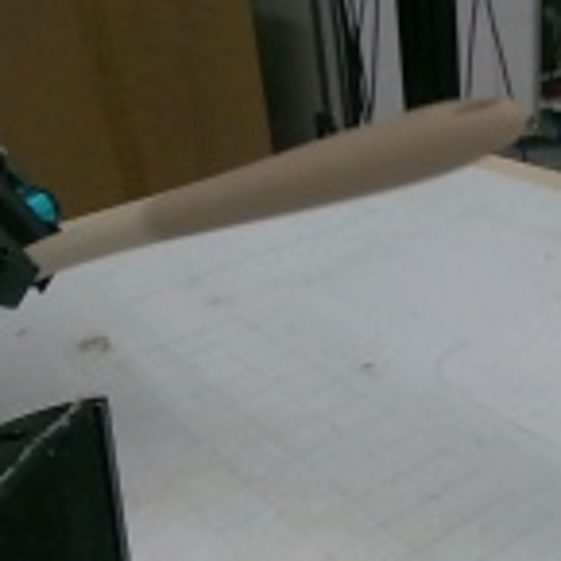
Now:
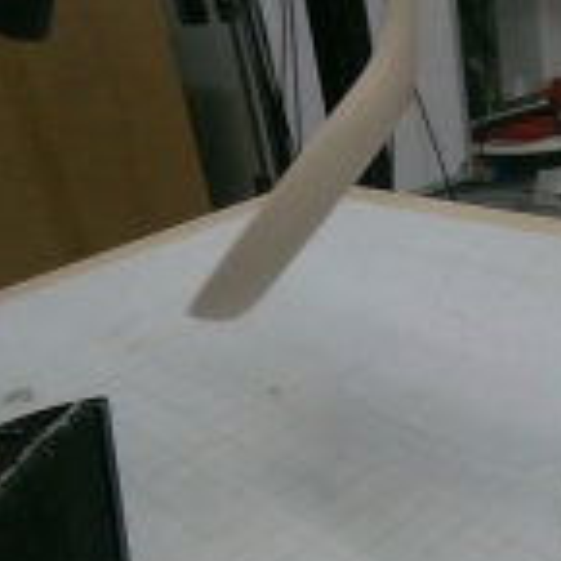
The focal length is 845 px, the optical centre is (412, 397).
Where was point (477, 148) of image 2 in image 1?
[545, 104]
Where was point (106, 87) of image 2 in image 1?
[175, 9]
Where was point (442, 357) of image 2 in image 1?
[550, 348]
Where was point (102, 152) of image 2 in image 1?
[166, 77]
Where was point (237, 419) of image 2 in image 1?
[329, 396]
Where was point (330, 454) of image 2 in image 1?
[432, 448]
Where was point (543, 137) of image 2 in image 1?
out of view
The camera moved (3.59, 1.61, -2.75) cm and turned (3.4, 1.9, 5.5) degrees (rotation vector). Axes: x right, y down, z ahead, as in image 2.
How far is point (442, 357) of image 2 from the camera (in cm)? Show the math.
Same point in image 1: (550, 348)
Lens distortion: small
Without the rotation = (550, 348) rotated by (-3.4, -1.9, -5.5) degrees = (518, 387)
Shift in x = 518 - 442 = 76 px
Pixels from centre = 518 - 412 = 106 px
Depth = (focal length * move right - pixels from centre * move ahead) / shift = (845 * 3.59 - 106 * (-2.75)) / 76 = (3033.55 - (-291.5)) / 76 = 3325.05 / 76 = 43.8 cm
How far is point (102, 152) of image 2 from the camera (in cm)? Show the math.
Same point in image 1: (166, 77)
Lens distortion: small
Without the rotation = (166, 77) rotated by (-3.4, -1.9, -5.5) degrees = (113, 156)
Shift in x = 113 - 102 = 11 px
Pixels from centre = 113 - 412 = -299 px
Depth = (focal length * move right - pixels from centre * move ahead) / shift = (845 * 3.59 - (-299) * (-2.75)) / 11 = (3033.55 - 822.25) / 11 = 2211.3 / 11 = 201.0 cm
